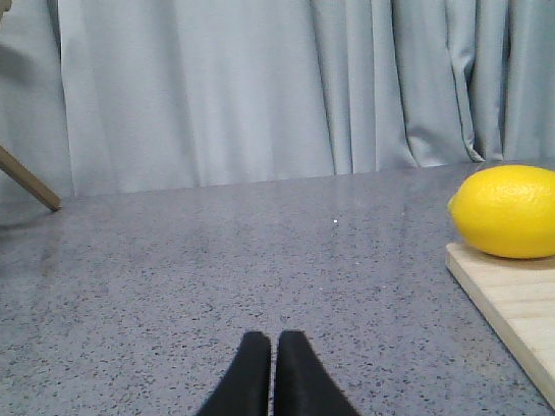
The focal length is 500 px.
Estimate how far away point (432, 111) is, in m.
0.679
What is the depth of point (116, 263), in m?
0.471
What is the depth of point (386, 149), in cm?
69.7
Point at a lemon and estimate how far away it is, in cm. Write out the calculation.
Location: (514, 211)
Endpoints: (523, 165), (523, 257)
Size in the image = 257 - 165 = 92 px
Real size ≈ 6.2 cm
Distance from the camera = focal length · real size / size in the image = 500 · 6.2 / 92 = 33.7 cm
